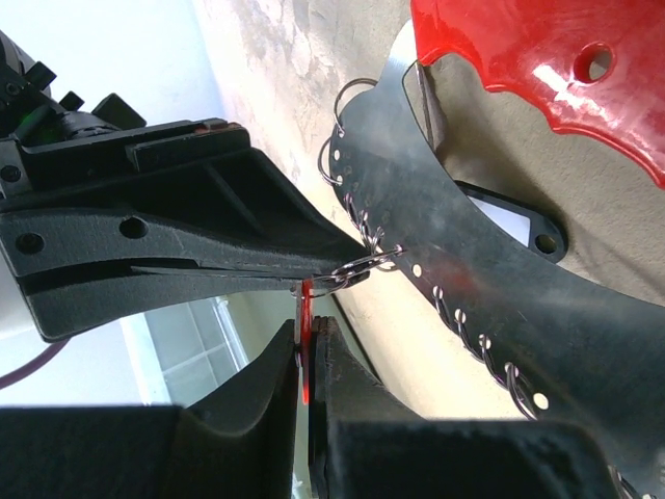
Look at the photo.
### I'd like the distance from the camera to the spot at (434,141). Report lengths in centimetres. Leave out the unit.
18

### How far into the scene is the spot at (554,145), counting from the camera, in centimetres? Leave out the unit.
12

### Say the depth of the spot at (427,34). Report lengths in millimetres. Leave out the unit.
122

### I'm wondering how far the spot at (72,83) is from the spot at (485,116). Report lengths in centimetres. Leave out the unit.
69

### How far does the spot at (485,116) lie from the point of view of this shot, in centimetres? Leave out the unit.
14

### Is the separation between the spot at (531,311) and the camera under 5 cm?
no

